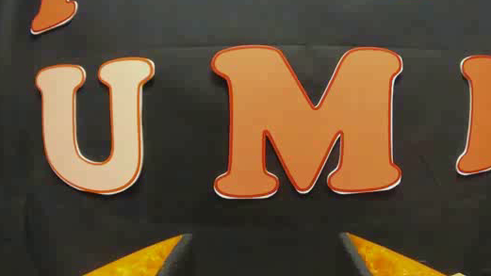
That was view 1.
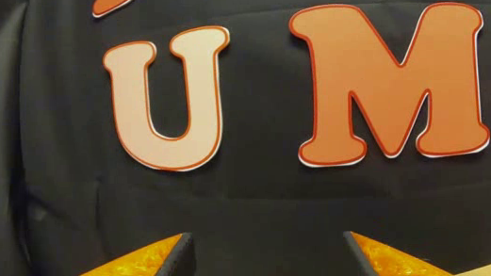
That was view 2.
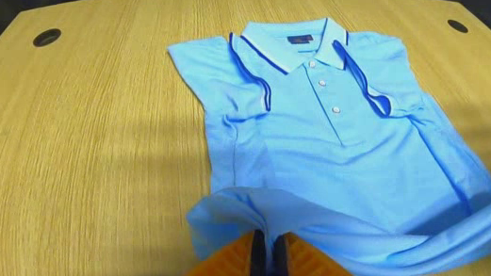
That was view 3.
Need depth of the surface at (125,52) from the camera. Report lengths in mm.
about 416 millimeters
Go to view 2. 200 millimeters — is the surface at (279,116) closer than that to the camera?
no
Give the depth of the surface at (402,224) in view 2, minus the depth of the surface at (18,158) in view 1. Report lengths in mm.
-86 millimeters
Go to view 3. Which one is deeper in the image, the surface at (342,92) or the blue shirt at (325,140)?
the surface at (342,92)
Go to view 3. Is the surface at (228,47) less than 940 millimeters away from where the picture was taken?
yes
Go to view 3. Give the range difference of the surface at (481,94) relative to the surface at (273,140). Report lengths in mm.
about 66 millimeters
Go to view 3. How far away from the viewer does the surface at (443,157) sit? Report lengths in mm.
about 301 millimeters
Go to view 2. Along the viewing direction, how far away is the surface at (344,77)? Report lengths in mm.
about 495 millimeters
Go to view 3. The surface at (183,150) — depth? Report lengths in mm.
about 316 millimeters
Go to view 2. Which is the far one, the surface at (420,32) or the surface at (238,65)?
the surface at (238,65)
